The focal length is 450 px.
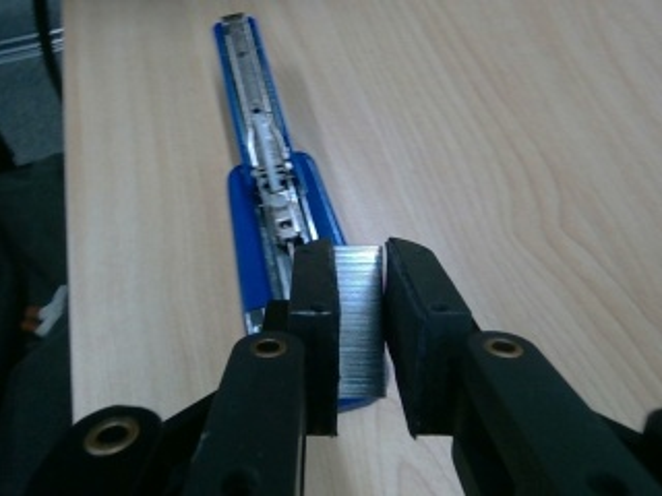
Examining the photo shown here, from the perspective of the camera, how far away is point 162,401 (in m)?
0.198

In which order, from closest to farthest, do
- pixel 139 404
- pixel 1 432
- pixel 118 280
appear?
1. pixel 139 404
2. pixel 118 280
3. pixel 1 432

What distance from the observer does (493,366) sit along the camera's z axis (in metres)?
0.065

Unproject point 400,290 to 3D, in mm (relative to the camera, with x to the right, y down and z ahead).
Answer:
(13, 8, 88)

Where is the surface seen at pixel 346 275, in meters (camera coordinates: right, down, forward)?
(0.003, 0.006, 0.101)

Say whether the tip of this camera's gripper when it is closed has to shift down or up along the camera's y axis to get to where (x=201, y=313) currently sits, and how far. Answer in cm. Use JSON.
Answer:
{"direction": "down", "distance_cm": 2.5}

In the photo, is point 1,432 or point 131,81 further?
point 131,81

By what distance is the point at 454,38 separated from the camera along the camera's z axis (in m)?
0.297

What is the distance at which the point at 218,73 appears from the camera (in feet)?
0.946

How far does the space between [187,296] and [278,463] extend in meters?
0.183

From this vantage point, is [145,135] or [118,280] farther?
[145,135]

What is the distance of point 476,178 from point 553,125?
0.204ft

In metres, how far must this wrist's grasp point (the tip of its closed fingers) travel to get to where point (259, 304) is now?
0.100

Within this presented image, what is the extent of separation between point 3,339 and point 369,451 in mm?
228

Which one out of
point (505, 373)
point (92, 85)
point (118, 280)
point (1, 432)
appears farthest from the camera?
point (92, 85)

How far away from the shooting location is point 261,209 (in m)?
0.216

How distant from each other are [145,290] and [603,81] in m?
0.292

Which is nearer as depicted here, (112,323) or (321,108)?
(112,323)

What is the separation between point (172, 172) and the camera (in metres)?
0.254

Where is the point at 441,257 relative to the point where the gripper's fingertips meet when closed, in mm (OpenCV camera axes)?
(49, -2, 114)

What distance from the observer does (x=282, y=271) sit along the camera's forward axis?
0.195 meters

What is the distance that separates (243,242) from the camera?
0.723ft

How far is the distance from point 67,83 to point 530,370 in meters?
0.325

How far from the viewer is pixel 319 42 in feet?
0.979

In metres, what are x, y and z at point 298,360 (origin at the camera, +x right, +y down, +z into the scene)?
(-0.005, 0.017, 0.068)

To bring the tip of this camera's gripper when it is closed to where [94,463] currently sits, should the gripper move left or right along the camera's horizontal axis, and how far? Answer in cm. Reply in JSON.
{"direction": "left", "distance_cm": 3.4}

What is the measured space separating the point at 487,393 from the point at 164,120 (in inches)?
10.28
